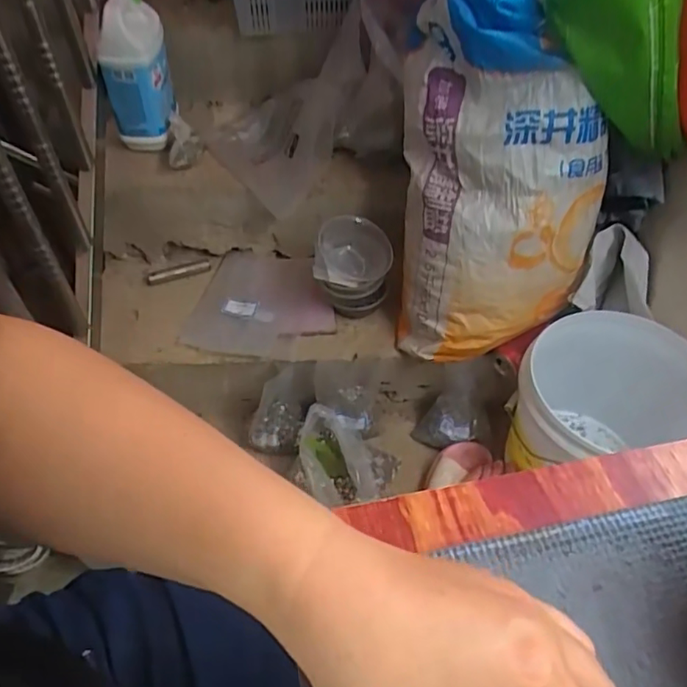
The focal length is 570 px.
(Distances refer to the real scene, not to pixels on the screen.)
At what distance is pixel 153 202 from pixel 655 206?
2.879ft

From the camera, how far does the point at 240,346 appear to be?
101.6 cm

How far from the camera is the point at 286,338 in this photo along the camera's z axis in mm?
1023

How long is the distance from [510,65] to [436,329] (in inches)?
15.42

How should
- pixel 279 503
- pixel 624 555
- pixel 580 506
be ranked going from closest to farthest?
pixel 279 503, pixel 624 555, pixel 580 506

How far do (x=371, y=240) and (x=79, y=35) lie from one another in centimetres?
60.3

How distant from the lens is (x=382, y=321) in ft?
3.46

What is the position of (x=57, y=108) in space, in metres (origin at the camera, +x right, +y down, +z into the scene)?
(-0.464, -0.381, 0.927)

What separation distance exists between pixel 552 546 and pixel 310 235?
0.91m

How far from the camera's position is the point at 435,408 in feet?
3.48

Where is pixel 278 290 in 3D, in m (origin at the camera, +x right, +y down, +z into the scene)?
(-0.127, -0.104, 1.118)

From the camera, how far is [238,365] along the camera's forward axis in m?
1.01

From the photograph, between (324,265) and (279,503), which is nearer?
(279,503)

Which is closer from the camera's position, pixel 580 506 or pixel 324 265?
pixel 580 506

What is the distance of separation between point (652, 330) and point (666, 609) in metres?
0.72

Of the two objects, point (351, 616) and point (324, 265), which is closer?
point (351, 616)

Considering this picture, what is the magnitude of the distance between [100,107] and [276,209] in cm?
37.7

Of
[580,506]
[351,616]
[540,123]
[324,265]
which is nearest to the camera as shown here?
[351,616]

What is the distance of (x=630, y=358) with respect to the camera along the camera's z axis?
932 mm

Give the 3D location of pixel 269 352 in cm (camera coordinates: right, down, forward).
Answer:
(-12.9, 1.6, 100.1)

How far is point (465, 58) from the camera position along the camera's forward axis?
77.0cm

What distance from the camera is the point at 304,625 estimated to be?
7.43 inches

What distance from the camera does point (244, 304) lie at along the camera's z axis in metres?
1.07
